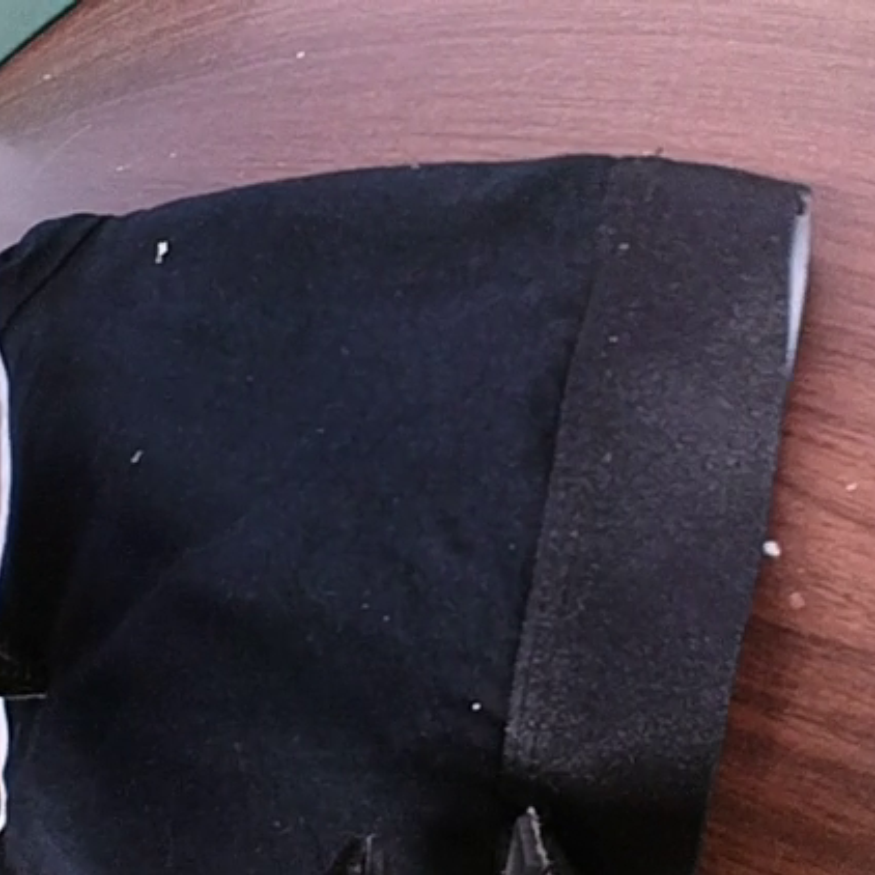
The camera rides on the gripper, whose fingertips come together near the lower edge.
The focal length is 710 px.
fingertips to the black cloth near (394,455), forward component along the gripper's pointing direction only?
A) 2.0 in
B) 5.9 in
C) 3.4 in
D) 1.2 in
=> A
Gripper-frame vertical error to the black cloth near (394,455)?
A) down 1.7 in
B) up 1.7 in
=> B
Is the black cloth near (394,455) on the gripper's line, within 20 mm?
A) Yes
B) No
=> B
